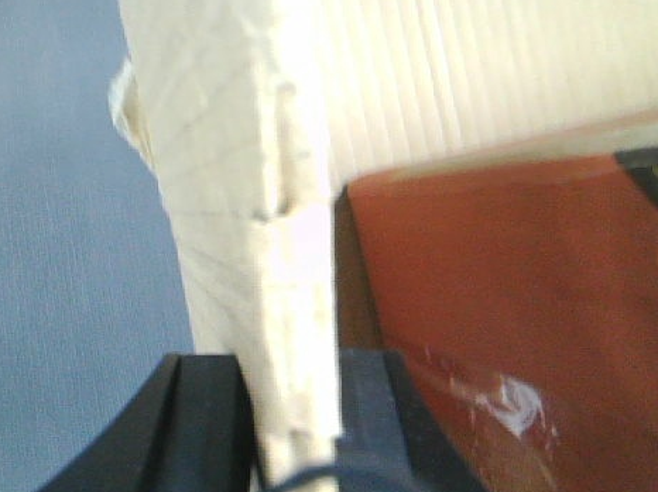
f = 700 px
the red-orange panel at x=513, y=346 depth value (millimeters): 177
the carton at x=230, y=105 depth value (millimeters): 95
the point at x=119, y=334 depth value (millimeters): 474
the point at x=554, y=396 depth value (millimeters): 167
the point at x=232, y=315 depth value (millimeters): 106
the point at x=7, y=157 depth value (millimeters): 492
